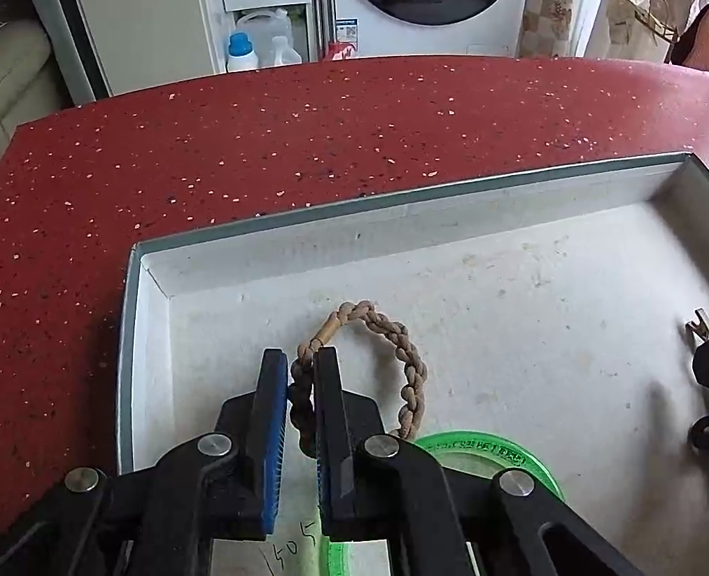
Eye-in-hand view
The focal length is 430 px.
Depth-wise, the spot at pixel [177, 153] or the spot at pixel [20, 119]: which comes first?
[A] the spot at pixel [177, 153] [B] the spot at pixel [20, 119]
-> [A]
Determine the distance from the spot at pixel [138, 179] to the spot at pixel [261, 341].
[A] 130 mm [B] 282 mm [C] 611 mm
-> [A]
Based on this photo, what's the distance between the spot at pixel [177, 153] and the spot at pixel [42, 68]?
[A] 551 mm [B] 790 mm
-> [B]
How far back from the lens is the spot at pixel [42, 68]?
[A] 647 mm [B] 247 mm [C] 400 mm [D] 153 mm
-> [A]
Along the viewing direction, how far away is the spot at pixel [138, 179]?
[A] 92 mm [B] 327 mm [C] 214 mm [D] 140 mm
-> [C]
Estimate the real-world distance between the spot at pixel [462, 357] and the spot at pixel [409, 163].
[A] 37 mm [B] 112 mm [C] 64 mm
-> [B]
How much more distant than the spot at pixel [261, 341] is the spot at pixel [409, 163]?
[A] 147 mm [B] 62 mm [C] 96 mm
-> [B]
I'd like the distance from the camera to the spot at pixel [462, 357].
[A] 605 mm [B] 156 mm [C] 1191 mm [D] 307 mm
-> [B]
